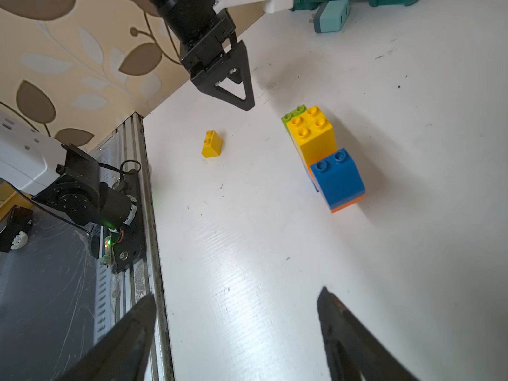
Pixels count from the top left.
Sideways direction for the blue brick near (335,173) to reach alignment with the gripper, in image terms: left.
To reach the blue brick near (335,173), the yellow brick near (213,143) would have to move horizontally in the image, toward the right.
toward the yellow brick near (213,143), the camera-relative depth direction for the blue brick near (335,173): farther
